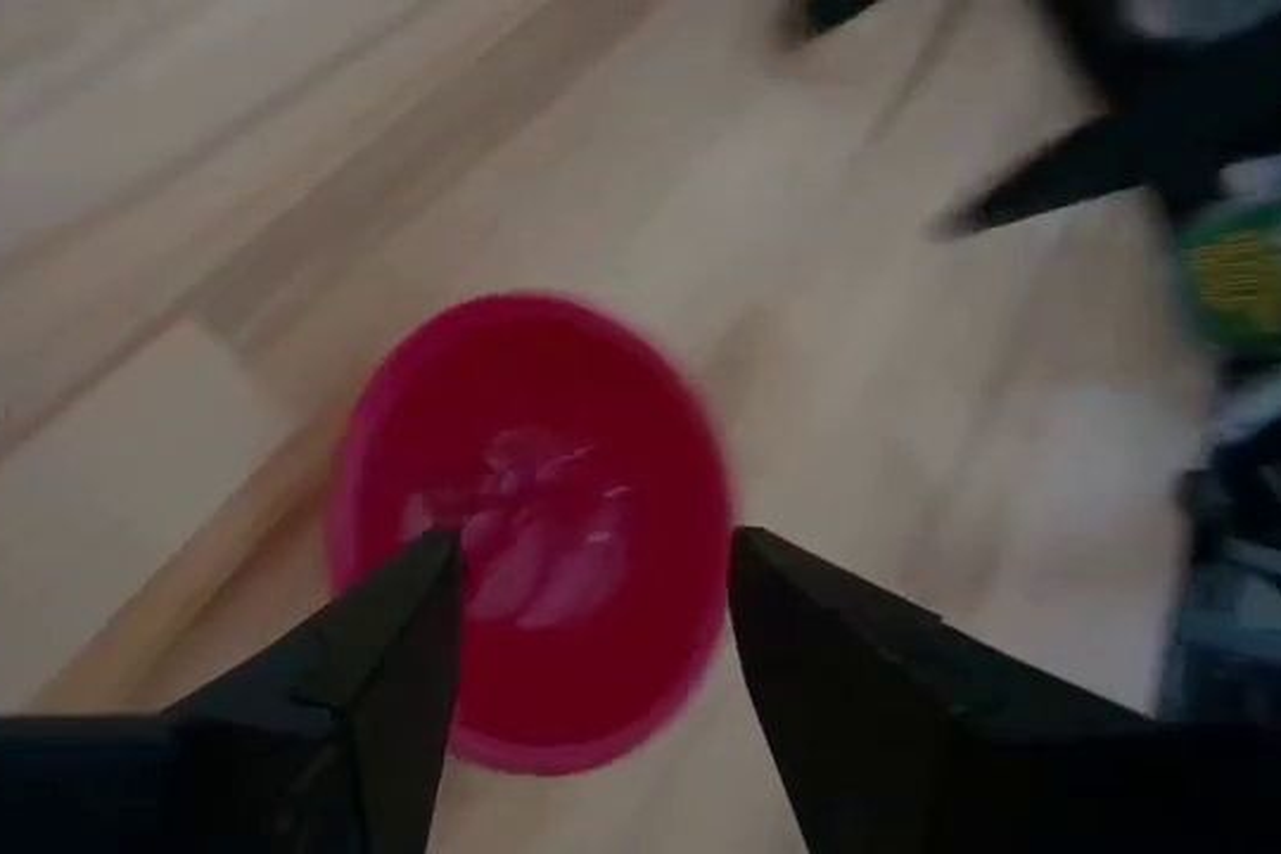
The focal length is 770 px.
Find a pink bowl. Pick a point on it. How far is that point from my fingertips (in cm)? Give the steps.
Where the fingertips would meet: pixel (613, 569), depth: about 11.0 cm
Pink bowl: pixel (527, 437), depth: about 22.2 cm
Forward = object depth - fingertip depth = 22.2 - 11.0 = 11.2 cm
Right of the fingertips: about -1.4 cm
Down from the fingertips: about -1.8 cm
Distance = sqrt(forward^2 + right^2 + down^2) = sqrt(11.2^2 + (-1.4)^2 + (-1.8)^2) = 11.4 cm
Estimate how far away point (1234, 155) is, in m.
0.126
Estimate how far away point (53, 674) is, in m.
0.174
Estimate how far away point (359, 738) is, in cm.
6.0
